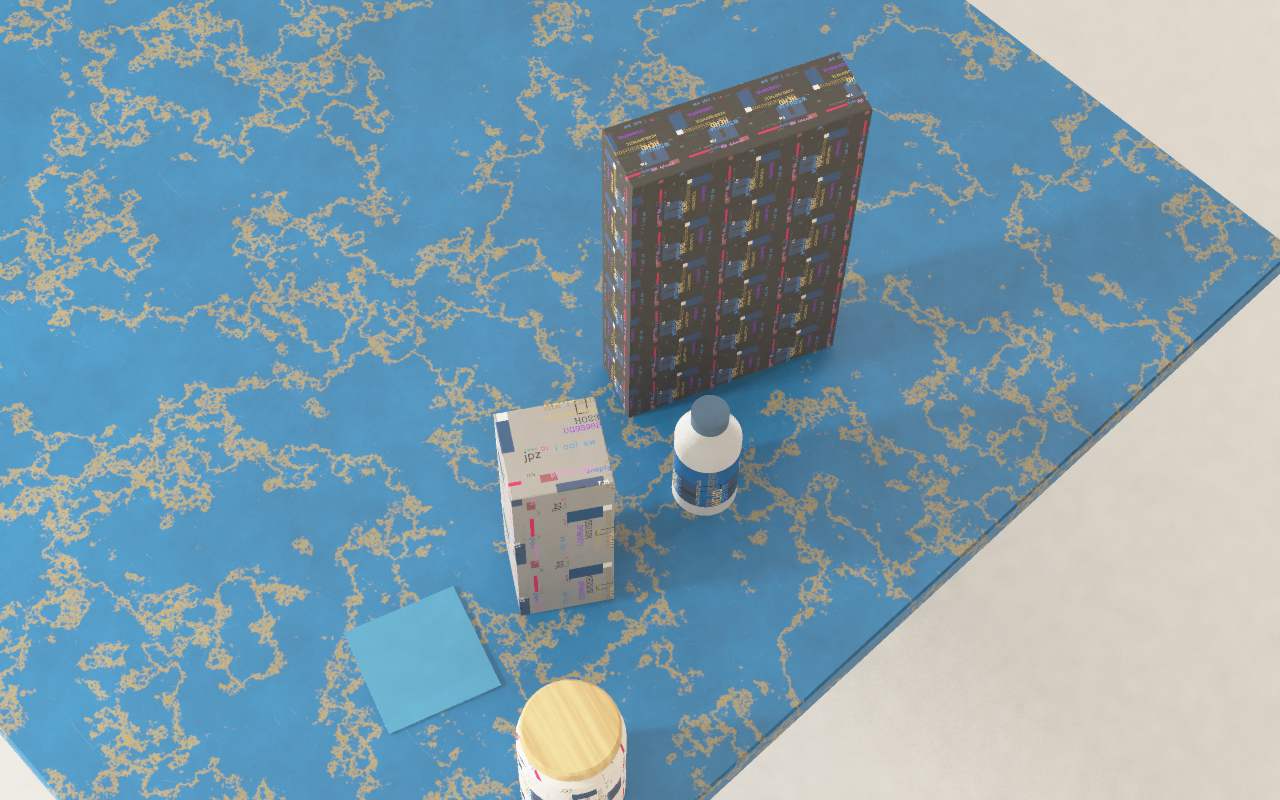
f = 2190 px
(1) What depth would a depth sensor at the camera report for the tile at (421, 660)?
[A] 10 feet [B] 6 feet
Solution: B
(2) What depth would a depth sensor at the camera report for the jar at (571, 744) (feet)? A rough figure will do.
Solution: 5 feet
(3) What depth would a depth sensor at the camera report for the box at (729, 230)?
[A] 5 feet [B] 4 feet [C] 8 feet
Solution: A
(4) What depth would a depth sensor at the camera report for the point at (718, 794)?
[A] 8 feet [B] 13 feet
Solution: A
